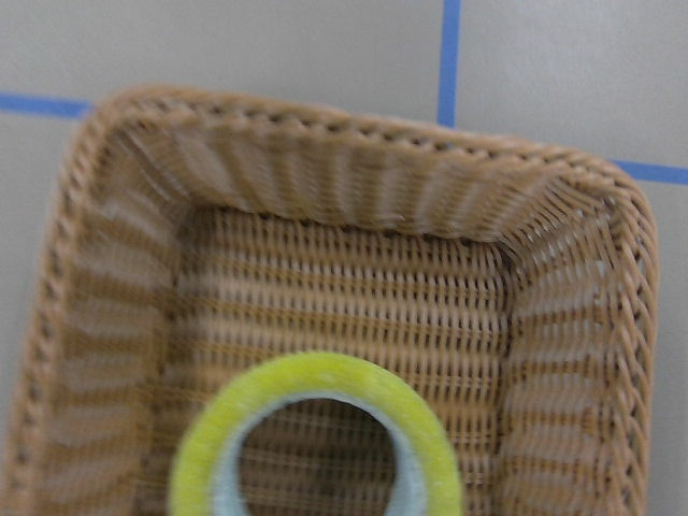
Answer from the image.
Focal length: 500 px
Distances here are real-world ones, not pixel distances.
Pixel (129, 158) lies at a distance from pixel (304, 45) of about 12.4 centimetres.
Pixel (325, 458) lies at a distance from pixel (39, 410) of about 12.9 centimetres.
Pixel (490, 367) lies at a distance from pixel (175, 387) of about 16.1 centimetres.
From the lens, pixel (39, 410) is about 18.9 centimetres away.
The camera sees pixel (129, 158) at a depth of 21.7 centimetres.
Measured from the camera, pixel (405, 202) is 24.0 centimetres away.
